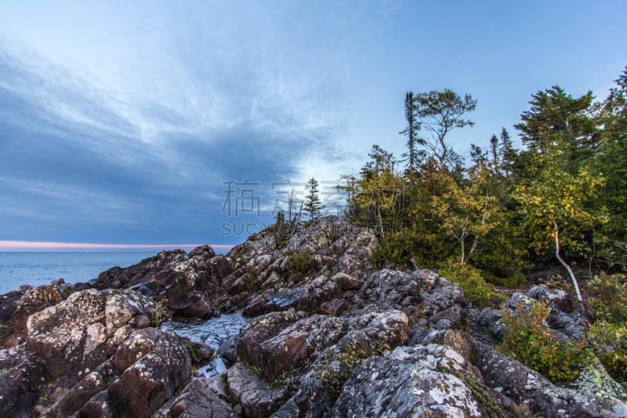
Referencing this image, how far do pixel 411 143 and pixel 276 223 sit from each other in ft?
90.4

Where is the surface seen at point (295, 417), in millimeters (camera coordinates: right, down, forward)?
(-414, 4892, 6059)

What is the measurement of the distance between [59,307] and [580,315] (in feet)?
65.5

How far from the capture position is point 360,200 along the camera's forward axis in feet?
89.6

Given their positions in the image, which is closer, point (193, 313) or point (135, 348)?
point (135, 348)

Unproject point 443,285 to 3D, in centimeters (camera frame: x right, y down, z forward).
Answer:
(787, 461, 1567)

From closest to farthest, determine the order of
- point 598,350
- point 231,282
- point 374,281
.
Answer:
point 598,350
point 374,281
point 231,282

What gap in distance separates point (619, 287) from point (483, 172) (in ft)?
47.3

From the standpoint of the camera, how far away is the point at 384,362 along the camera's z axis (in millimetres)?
5539

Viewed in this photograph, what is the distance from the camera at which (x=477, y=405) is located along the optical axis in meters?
3.76

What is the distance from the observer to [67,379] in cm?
836

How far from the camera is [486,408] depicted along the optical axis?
404 cm

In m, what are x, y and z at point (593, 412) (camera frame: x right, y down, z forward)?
(5.10, 3.69, 4.70)

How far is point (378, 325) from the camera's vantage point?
7980 mm

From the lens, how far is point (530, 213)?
13.0m

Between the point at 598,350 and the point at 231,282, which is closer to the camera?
the point at 598,350

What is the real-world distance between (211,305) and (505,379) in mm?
21342

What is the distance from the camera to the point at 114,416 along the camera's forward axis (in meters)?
7.15

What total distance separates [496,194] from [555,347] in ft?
63.5

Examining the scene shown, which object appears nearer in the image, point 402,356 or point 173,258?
point 402,356

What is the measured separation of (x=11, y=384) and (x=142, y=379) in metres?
3.86

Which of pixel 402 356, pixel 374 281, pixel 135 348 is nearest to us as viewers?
pixel 402 356

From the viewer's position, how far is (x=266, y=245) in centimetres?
3950
